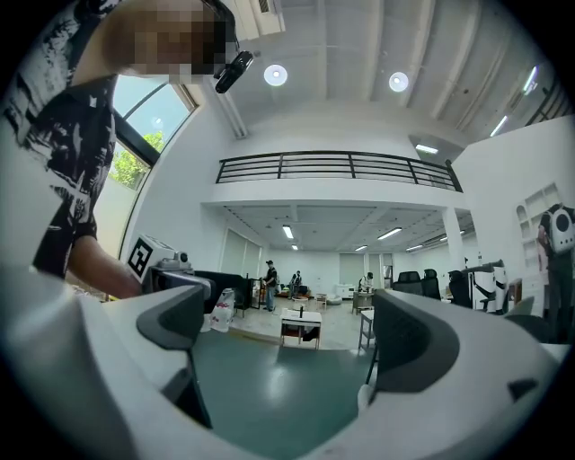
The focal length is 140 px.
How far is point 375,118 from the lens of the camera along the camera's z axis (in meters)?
2.976

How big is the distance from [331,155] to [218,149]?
2.874 meters

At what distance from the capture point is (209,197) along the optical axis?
2.715m

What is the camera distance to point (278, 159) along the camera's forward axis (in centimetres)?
298.7

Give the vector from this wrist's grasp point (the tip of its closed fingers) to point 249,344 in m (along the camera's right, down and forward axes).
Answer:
(-0.543, 1.735, 1.503)

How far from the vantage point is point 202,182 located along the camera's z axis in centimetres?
270.2

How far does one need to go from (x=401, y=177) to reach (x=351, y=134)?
1.685m

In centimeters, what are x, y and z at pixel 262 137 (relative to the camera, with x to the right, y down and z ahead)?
(-65.9, -248.5, 343.3)

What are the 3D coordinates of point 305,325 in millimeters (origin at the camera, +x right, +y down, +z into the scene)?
(281, 1490, 1735)

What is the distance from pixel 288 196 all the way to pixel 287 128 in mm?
2400

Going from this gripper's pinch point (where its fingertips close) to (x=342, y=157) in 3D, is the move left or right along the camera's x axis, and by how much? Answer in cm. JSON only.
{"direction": "right", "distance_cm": 128.3}

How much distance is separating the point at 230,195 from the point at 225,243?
1.588m

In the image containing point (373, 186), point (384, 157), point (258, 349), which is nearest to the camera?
point (258, 349)

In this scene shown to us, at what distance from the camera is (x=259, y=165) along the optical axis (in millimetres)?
3012

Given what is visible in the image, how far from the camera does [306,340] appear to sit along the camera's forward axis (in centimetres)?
168.9

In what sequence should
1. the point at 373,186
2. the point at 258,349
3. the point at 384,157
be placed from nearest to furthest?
the point at 258,349, the point at 373,186, the point at 384,157

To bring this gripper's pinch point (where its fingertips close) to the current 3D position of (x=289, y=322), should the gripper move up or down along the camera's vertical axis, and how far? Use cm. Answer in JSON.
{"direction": "down", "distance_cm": 141.2}

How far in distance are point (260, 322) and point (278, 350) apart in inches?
70.79

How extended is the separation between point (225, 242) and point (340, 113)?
513.0 cm

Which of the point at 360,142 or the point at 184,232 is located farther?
the point at 360,142

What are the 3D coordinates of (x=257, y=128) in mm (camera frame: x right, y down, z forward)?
(-866, -2950, 3546)

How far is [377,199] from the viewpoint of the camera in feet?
6.918

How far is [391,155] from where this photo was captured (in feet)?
8.270

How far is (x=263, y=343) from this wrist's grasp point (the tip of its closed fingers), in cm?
243.6

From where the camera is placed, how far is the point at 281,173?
2826 millimetres

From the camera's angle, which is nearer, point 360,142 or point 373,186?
point 373,186

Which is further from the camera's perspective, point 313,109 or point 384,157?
point 313,109
